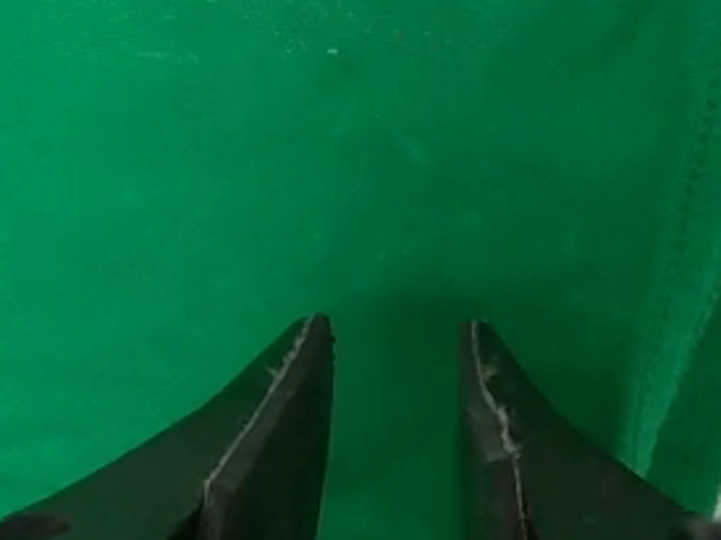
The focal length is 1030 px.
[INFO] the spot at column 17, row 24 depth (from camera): 6.7 inches.
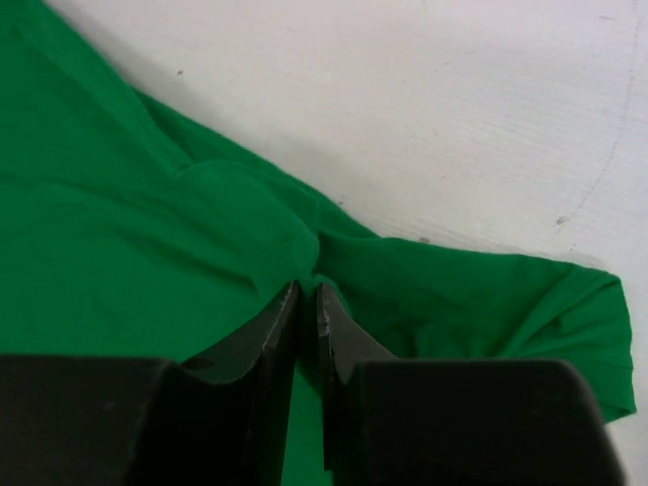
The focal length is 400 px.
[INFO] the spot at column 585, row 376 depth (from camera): 7.6 inches.
